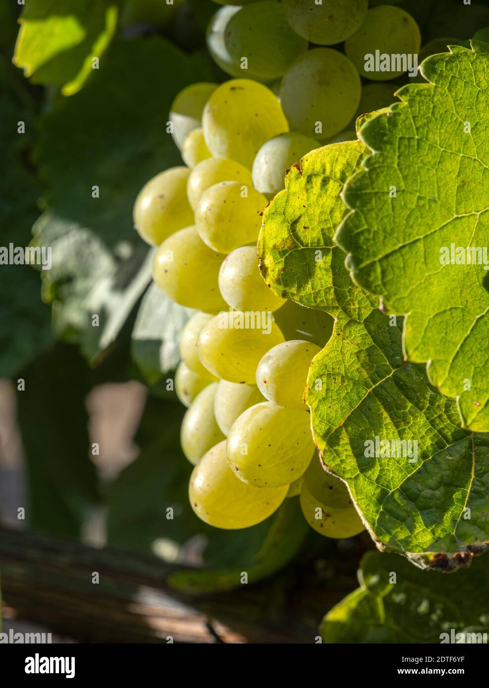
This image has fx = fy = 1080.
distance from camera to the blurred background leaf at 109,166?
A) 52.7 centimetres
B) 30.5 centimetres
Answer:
B
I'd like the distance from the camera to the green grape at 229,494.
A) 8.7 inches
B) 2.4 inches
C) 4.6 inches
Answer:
A
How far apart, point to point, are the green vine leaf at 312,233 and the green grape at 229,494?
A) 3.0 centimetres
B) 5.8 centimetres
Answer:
B
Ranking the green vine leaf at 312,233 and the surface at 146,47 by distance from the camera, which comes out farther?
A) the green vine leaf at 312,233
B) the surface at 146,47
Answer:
B
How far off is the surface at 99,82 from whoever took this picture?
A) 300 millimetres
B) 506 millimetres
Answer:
A
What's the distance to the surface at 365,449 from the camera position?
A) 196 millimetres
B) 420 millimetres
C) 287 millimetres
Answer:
A
